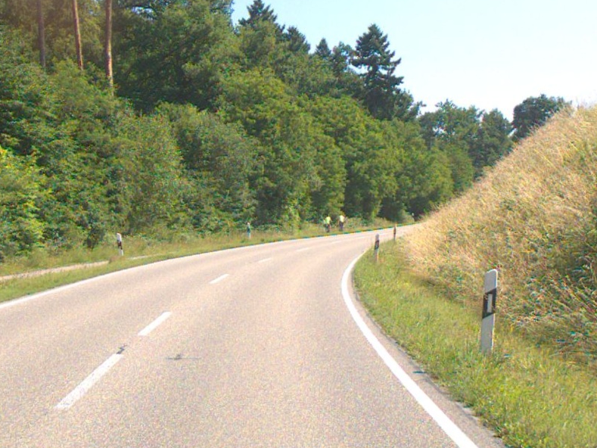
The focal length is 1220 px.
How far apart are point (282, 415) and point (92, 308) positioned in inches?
444

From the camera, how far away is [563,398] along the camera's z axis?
9.76 metres

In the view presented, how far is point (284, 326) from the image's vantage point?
1745cm

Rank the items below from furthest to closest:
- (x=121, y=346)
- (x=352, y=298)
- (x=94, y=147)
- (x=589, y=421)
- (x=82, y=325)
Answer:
(x=94, y=147), (x=352, y=298), (x=82, y=325), (x=121, y=346), (x=589, y=421)

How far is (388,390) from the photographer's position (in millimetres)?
10982

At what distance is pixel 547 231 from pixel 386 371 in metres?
9.61

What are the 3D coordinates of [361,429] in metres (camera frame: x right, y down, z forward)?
(0.46, 1.44, 9.01)

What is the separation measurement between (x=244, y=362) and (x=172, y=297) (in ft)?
35.5

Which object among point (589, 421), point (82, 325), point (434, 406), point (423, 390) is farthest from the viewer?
point (82, 325)

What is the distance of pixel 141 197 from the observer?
6659 centimetres

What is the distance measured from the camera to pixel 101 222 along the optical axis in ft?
197

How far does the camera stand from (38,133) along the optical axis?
56.3m

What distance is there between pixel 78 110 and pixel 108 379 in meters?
51.2

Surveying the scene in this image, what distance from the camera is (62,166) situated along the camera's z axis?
5689cm

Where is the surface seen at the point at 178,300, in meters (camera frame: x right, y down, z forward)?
(-2.21, 1.35, 22.52)

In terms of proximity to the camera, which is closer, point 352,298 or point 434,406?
point 434,406

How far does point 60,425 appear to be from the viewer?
9003 mm

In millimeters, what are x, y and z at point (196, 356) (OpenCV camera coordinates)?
(-1145, 1408, 13620)

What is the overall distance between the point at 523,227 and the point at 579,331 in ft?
30.3

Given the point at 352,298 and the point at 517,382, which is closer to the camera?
the point at 517,382

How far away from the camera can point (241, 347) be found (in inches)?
573

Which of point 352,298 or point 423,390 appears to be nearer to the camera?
point 423,390

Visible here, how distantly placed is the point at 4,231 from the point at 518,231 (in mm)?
27999
